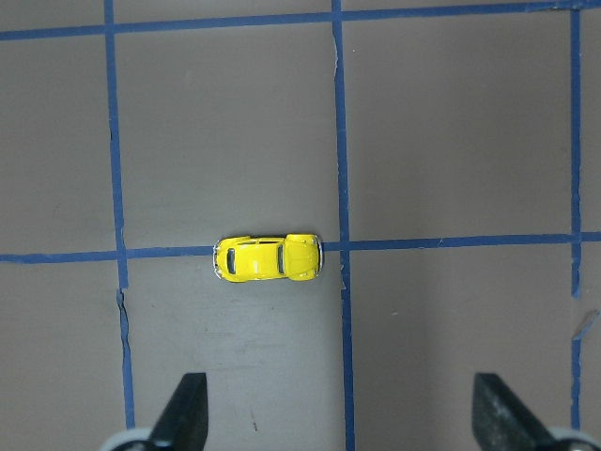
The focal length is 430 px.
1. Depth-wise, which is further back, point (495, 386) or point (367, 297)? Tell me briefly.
I'd go with point (367, 297).
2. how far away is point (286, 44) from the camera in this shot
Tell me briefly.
The depth is 456 mm.
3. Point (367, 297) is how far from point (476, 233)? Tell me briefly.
About 133 mm apart.
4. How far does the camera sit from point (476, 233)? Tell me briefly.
Roughly 459 mm from the viewpoint.
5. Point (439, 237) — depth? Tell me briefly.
It's about 461 mm away.
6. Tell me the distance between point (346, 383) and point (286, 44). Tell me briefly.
Just about 368 mm.
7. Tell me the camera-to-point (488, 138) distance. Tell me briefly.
Somewhere near 454 mm.
